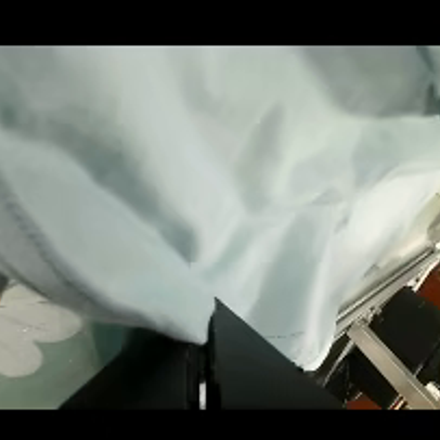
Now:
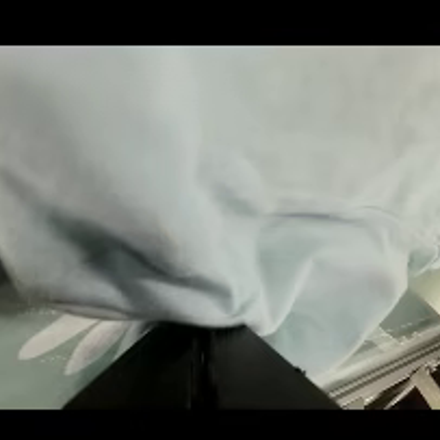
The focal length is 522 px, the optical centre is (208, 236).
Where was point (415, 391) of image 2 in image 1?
[355, 342]
